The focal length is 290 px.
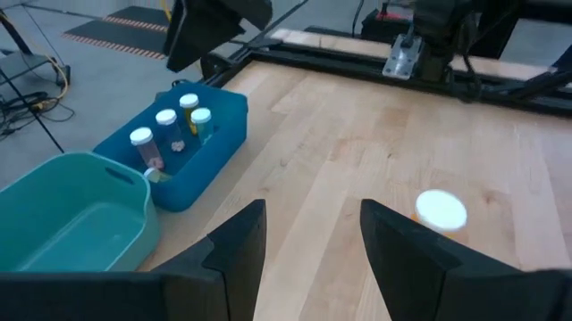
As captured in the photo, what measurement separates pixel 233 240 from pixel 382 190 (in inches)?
12.90

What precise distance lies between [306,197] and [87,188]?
0.875 ft

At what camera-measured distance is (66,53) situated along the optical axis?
2.664 m

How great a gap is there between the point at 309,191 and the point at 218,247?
1.013 ft

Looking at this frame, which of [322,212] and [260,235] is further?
[322,212]

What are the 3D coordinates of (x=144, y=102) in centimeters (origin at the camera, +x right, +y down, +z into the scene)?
(-102.9, -43.8, 205.8)

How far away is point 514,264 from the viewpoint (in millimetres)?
297

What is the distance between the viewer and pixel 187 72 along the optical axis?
2.308 metres

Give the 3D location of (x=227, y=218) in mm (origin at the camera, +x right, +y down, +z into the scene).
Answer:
(-74, 67, 351)

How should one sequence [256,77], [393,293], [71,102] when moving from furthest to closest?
1. [71,102]
2. [256,77]
3. [393,293]

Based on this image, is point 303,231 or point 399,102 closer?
point 303,231

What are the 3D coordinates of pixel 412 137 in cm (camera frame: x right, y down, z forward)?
(18.9, -3.9, 44.0)

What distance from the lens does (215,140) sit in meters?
0.365

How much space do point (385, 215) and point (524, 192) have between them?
1.250 feet

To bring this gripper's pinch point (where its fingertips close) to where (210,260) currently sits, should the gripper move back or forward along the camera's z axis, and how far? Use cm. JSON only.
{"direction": "back", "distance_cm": 4.7}

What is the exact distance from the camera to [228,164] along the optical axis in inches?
16.29

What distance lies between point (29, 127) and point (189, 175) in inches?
88.75

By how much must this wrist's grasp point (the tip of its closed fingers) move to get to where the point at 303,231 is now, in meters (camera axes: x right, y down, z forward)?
(0.007, 0.060, 0.224)

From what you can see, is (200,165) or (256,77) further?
(256,77)

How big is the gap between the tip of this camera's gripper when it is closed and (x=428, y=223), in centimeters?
19.8

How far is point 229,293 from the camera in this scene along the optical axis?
62 mm

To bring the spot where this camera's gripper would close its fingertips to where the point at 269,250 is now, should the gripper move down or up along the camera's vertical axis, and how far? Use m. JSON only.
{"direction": "down", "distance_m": 0.077}

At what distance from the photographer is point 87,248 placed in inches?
12.69

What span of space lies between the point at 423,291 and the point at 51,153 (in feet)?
7.159

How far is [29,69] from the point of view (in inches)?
86.42

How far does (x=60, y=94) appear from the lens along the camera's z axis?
2155 mm

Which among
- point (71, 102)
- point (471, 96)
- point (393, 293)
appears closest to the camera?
point (393, 293)
